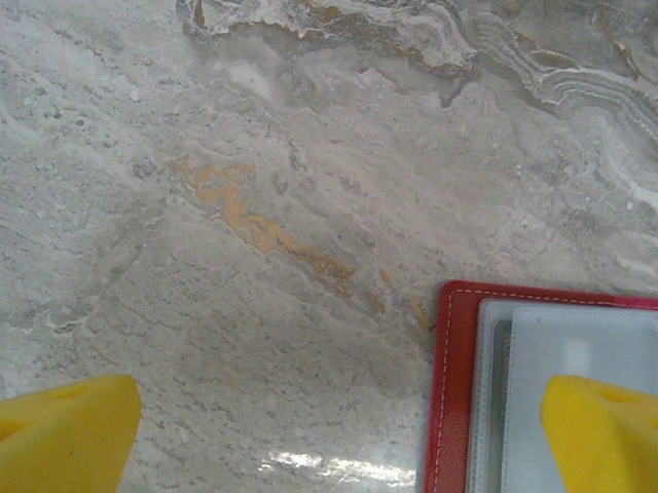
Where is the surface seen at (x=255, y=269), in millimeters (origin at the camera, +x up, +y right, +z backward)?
(-8, -27, -137)

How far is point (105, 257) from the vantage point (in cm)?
13.7

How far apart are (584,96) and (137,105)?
0.514ft

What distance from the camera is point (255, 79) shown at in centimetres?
14.0

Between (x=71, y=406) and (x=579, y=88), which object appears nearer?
(x=71, y=406)

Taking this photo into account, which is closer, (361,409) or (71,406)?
(71,406)

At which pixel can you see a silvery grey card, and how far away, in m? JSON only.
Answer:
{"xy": [576, 349], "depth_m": 0.136}

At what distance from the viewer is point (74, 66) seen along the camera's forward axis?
0.139 metres

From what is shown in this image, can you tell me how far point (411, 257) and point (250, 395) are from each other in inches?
2.83

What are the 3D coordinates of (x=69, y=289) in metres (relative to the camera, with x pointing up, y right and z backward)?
(-0.014, -0.090, -0.136)

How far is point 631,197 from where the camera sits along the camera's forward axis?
0.457 ft

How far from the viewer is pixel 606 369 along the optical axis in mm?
136

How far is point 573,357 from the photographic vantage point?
0.136 m

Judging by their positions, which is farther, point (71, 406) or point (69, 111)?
point (69, 111)

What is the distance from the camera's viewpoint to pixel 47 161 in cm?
13.8

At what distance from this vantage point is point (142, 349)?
13.6cm

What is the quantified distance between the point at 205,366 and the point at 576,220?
13.7cm

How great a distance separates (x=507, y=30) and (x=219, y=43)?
0.333ft
